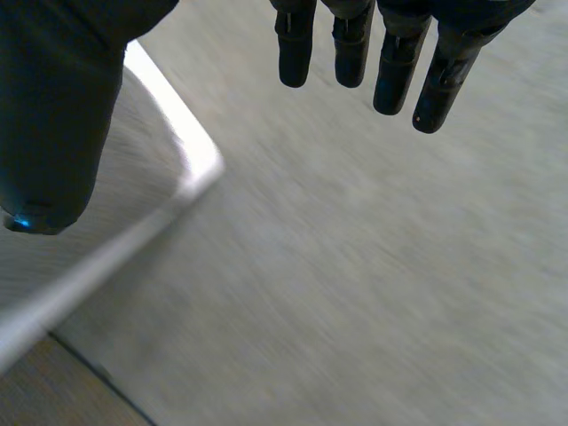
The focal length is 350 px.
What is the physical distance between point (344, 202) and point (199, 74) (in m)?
0.319

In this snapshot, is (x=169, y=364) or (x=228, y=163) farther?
(x=169, y=364)

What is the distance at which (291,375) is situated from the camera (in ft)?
2.577

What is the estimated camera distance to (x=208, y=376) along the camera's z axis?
83.5 cm

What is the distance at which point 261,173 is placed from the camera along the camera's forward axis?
60.7cm

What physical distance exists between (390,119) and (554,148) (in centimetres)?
24.2

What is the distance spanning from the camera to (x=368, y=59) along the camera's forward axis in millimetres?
508

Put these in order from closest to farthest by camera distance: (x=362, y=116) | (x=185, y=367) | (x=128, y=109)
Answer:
(x=128, y=109) → (x=362, y=116) → (x=185, y=367)

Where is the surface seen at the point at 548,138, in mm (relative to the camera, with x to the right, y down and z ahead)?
(394, -106, 509)

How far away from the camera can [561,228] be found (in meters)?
0.556

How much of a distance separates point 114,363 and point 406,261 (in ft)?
2.481

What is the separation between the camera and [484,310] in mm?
637

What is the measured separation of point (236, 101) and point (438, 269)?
455 mm

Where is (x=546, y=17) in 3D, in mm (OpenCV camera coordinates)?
(349, -254, 456)

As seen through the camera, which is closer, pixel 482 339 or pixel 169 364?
pixel 482 339

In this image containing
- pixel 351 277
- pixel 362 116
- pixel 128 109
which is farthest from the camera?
pixel 351 277

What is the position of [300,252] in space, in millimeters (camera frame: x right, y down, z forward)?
(36, 79, 655)

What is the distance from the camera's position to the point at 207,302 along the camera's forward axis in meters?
0.742

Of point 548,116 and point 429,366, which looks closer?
point 548,116

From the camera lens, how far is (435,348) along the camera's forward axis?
689 millimetres

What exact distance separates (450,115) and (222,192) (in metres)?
0.392

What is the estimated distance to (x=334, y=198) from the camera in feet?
1.977

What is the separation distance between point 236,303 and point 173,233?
0.640ft
